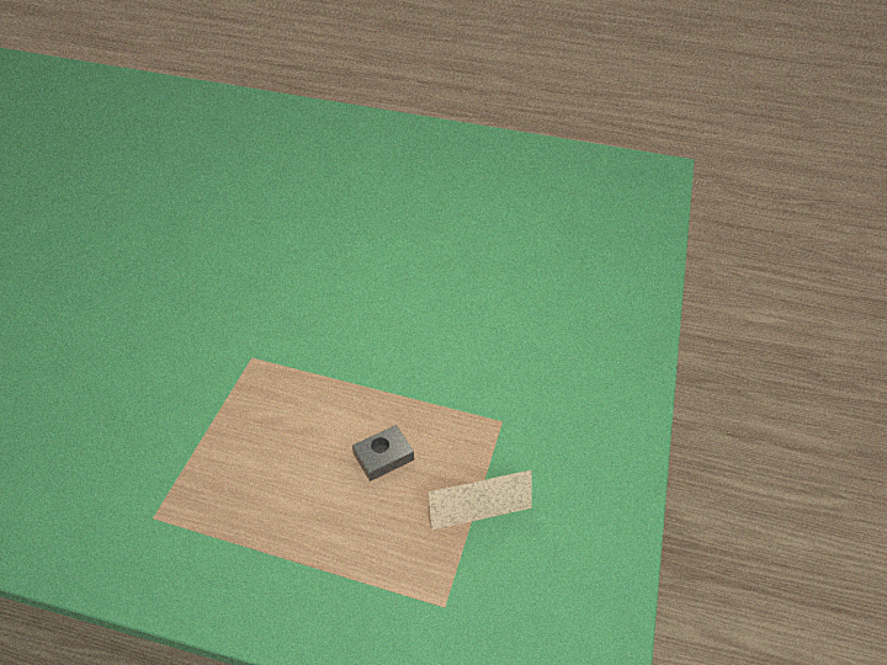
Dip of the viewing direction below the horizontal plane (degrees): 48
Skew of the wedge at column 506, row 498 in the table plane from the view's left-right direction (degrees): 14
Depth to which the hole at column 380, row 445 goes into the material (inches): 0.8
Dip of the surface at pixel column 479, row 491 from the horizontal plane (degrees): 73
